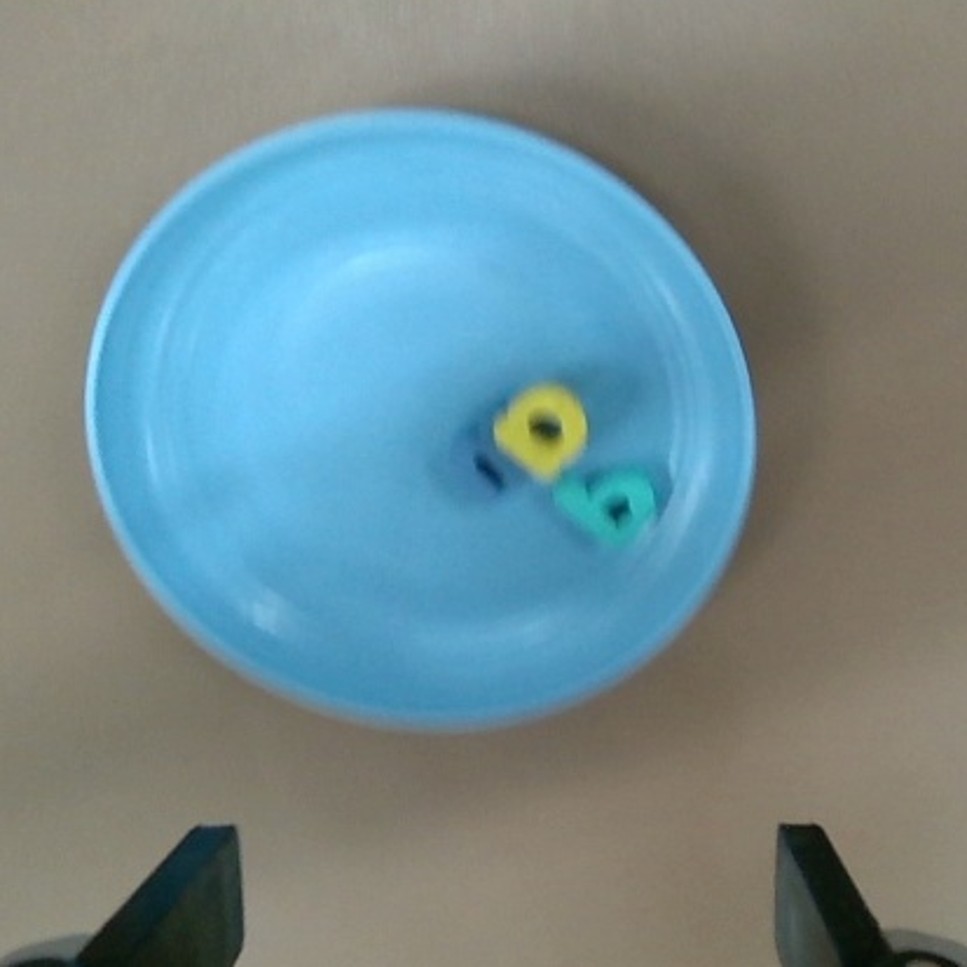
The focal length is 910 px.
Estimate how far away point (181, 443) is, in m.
0.28
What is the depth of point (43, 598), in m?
0.31
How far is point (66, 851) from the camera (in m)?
0.36
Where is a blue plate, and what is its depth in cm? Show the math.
Location: (319, 328)
Edges: (87, 419), (752, 419)
Size in pixels = 752 - 87 = 665 px
Physical size ≈ 19.4 cm
Distance from the camera = focal length × physical size / size in pixels = 910 × 19.4 / 665 = 26.5 cm
